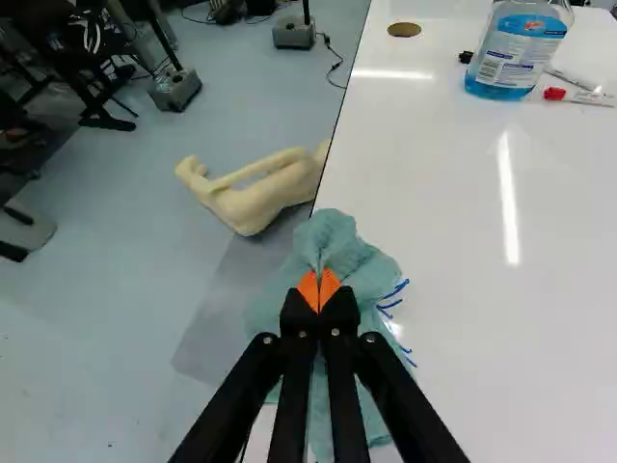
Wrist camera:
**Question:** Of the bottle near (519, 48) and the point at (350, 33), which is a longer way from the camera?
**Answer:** the point at (350, 33)

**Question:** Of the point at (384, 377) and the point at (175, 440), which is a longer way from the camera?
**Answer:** the point at (175, 440)

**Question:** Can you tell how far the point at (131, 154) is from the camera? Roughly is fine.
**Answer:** 1614 mm

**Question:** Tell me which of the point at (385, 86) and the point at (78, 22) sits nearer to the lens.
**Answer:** the point at (385, 86)

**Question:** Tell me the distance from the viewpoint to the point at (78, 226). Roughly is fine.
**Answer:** 1347 mm

